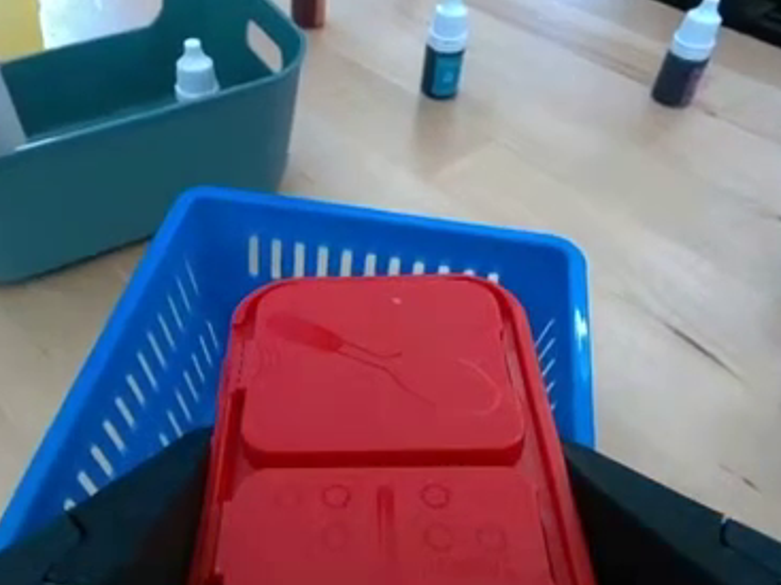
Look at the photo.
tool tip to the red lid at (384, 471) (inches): 1
